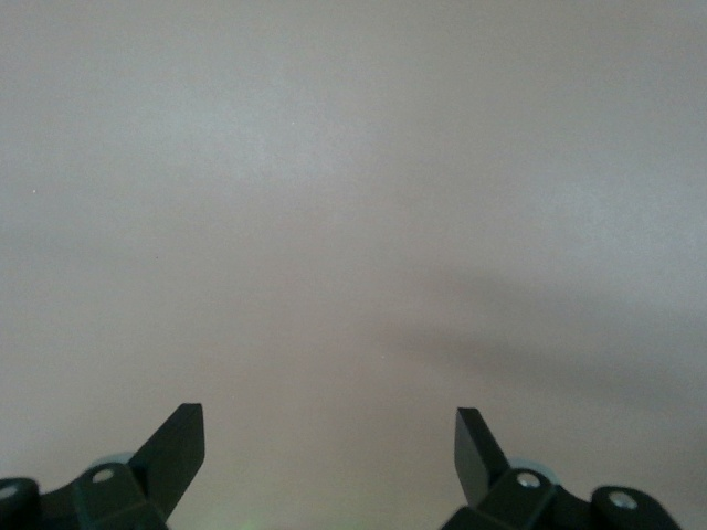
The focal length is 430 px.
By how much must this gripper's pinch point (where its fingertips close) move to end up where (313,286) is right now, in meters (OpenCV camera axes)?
(-0.053, -0.038, 0.453)

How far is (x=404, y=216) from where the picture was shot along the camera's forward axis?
1.958 feet

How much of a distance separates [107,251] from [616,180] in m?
0.73

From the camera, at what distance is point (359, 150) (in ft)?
1.93

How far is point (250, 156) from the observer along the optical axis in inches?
23.46

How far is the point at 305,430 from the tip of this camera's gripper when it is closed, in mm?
520

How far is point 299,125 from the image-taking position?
0.59m

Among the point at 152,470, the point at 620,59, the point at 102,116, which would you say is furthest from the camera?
the point at 102,116

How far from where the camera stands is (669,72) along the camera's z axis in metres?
0.55

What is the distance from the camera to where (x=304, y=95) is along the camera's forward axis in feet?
1.91

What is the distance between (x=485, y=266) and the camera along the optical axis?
60.1 centimetres

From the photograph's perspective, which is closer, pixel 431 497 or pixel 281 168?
pixel 281 168

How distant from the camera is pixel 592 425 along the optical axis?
0.62m

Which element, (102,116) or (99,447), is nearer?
(102,116)

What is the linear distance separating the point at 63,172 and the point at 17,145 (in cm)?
7.5

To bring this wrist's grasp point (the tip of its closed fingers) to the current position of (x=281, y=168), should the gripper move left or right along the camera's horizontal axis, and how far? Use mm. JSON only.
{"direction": "left", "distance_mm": 95}

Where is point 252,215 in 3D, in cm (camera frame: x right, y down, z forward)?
(-14.8, -7.6, 60.7)

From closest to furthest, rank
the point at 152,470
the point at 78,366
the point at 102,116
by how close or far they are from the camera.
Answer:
the point at 152,470
the point at 102,116
the point at 78,366

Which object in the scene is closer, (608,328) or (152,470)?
(152,470)

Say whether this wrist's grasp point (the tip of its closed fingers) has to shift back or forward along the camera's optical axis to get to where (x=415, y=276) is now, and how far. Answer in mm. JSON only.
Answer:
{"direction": "forward", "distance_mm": 443}

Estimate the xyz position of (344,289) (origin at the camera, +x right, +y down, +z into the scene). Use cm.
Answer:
(-1.8, 2.9, 61.5)

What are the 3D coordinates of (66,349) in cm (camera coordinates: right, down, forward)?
(-44.3, 12.2, 64.8)

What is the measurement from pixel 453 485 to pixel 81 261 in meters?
0.65

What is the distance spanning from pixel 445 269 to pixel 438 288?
2.9 centimetres

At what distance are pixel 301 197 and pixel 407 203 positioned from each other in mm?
148

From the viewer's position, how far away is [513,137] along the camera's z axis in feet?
1.89

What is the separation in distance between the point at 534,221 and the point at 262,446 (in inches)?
20.48
